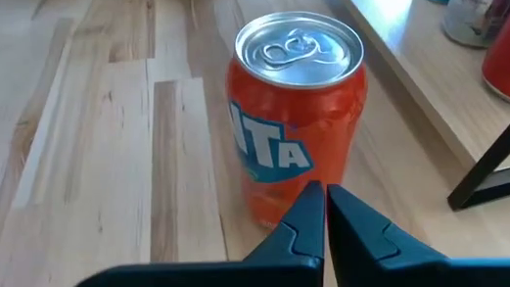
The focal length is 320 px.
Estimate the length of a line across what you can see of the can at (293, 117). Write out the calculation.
Real size ≈ 5.8 cm
Opposite edges: (232, 125), (362, 110)
Size in pixels = √((362 − 232)² + (125 − 110)²) = 131 px
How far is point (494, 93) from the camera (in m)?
0.241
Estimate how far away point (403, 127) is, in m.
0.276
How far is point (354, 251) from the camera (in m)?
0.070
